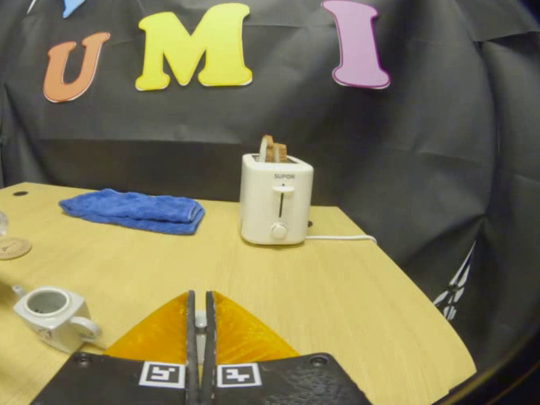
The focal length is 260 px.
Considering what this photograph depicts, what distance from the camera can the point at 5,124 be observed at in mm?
602

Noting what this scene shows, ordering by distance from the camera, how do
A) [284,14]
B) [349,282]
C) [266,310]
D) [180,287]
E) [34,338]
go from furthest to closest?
[284,14] → [349,282] → [180,287] → [266,310] → [34,338]

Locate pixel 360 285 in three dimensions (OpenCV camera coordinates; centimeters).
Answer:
(14.4, 14.3, 35.7)

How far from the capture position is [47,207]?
49.6 cm

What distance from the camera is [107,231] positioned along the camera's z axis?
0.450 m

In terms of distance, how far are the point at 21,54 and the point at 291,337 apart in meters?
1.444

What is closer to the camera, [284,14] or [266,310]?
[266,310]

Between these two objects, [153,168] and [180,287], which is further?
[153,168]

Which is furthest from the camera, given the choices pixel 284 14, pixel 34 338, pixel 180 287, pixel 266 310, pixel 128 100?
pixel 128 100

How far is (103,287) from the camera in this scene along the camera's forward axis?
0.915 feet

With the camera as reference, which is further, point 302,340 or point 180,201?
point 180,201

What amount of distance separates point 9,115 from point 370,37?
140.3 cm

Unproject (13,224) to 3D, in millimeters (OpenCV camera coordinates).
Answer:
(-564, 77, 355)

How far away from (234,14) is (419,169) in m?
0.722

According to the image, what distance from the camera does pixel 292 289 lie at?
13.66 inches

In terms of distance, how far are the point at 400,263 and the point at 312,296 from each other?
542 mm

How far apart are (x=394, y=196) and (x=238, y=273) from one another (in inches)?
20.39

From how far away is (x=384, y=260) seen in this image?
435mm

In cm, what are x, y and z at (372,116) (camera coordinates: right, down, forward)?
(28.3, -24.1, 60.4)

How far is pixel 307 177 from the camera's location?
17.70 inches

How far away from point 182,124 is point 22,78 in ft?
2.787

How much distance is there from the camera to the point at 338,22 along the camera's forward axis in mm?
500

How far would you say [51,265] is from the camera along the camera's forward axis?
282mm
